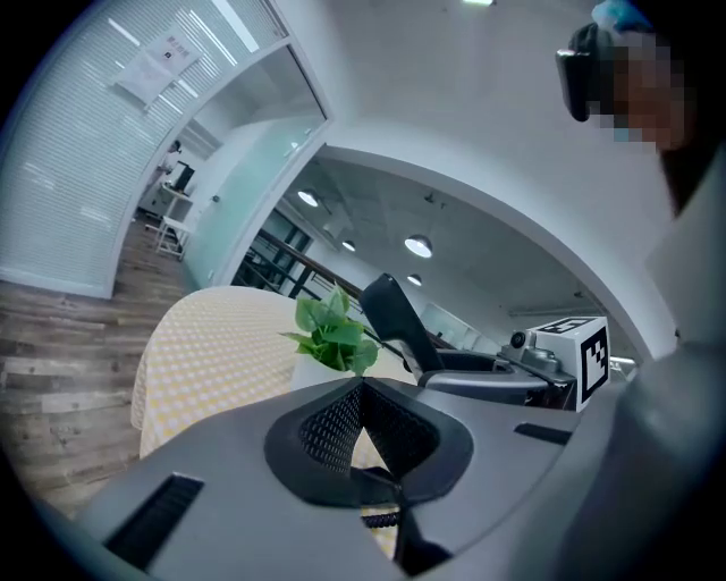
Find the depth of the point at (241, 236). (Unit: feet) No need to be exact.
Approximately 4 feet.
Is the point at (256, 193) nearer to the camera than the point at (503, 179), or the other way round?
The point at (503, 179).
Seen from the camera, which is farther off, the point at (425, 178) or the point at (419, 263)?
The point at (419, 263).
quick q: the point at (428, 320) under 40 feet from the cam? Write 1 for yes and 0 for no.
1
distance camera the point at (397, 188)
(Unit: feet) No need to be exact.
Approximately 11 feet.
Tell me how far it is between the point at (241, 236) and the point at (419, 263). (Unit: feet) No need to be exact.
Approximately 18 feet.
